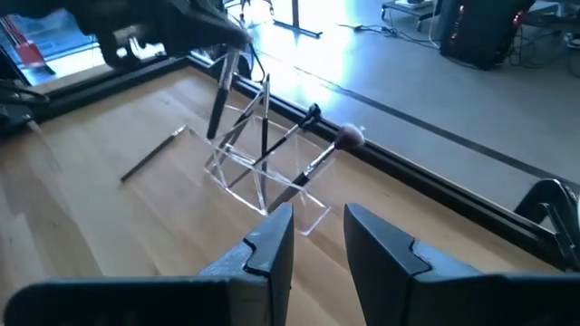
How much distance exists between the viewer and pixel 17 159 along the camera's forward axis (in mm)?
446

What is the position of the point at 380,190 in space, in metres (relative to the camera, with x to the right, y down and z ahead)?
(0.103, 0.032, 0.367)

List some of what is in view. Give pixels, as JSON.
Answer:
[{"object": "dark makeup brush", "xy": [219, 95]}]

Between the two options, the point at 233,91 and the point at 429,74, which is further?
the point at 429,74

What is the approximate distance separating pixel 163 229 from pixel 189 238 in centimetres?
3.7

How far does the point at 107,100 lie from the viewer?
568 millimetres

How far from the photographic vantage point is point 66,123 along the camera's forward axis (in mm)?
515

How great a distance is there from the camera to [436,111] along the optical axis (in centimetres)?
194.7

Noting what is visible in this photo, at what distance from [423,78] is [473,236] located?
225.0cm

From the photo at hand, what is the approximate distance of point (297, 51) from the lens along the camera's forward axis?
2766mm

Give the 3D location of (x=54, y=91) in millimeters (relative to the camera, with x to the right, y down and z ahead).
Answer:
(-461, -139, 559)

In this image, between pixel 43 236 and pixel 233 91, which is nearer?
pixel 43 236

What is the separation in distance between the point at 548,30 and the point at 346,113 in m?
2.070

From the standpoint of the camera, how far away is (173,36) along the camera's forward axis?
29.5 cm

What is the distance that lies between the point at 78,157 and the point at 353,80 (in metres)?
2.125

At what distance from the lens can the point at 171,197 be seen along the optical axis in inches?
14.80

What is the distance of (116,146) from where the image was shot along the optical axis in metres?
0.460

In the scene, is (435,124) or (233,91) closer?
(233,91)
